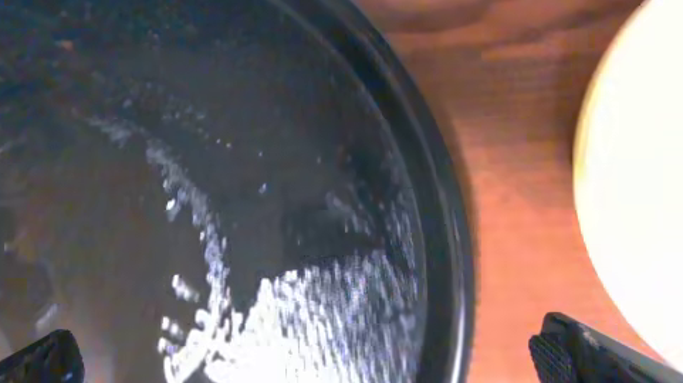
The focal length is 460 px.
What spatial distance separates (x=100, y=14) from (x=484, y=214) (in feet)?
0.657

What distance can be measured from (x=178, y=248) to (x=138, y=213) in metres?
0.026

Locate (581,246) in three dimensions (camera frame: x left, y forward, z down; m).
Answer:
(-0.101, 0.206, 0.023)

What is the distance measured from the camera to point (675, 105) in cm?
19.7

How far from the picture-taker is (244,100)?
20.7cm

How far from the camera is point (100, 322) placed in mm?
215

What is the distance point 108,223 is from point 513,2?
0.209 meters

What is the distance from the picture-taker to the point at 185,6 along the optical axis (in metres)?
0.205

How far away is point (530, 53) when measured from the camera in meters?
0.204

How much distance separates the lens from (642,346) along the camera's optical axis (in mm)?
207

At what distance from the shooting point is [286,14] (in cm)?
20.3

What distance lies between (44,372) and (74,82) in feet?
0.574

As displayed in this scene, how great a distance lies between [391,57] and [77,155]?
0.155 m

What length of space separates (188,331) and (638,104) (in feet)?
0.712

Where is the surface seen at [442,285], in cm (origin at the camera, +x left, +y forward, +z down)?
(-4.3, 20.4, 4.1)

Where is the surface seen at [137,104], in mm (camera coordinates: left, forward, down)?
(97, 210, -41)

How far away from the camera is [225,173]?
0.209 meters

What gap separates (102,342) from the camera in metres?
0.215
